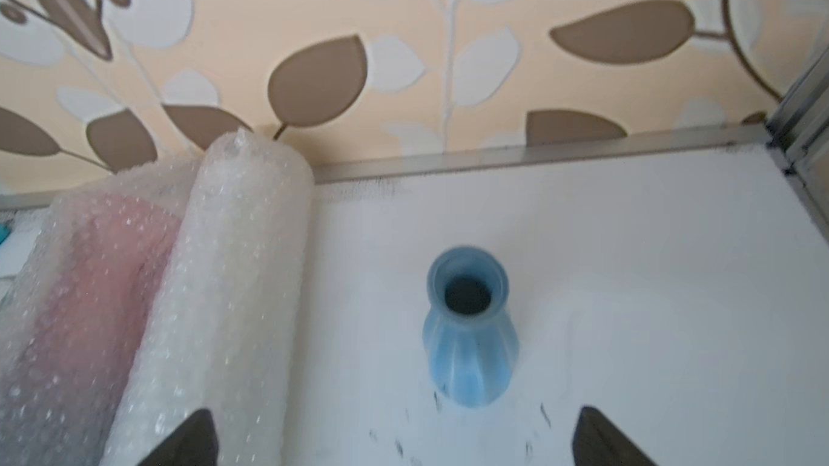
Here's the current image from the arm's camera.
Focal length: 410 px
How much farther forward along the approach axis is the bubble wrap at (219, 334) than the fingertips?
123 millimetres
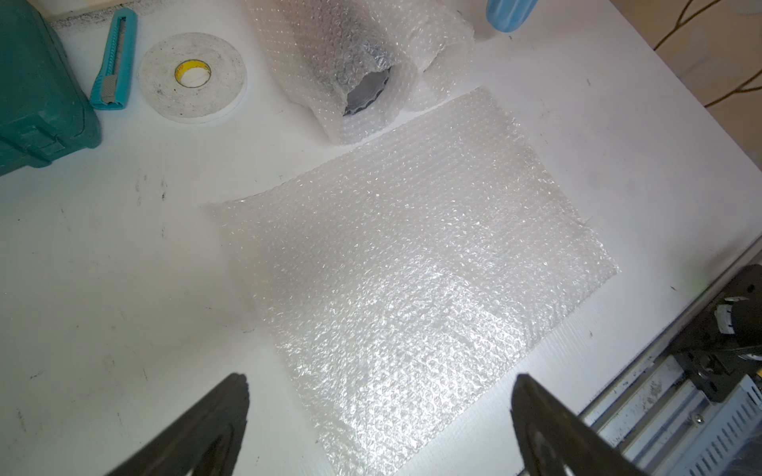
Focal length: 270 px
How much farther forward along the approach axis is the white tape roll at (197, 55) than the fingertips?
338 millimetres
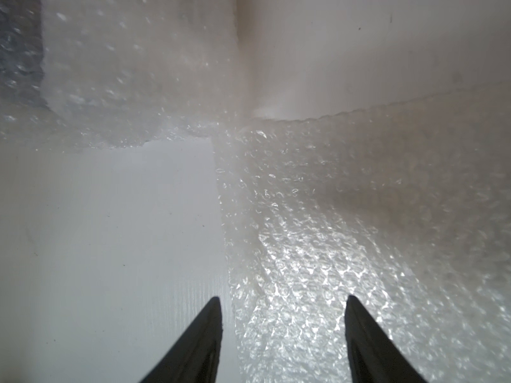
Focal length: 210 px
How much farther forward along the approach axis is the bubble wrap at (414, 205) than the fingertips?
43 millimetres
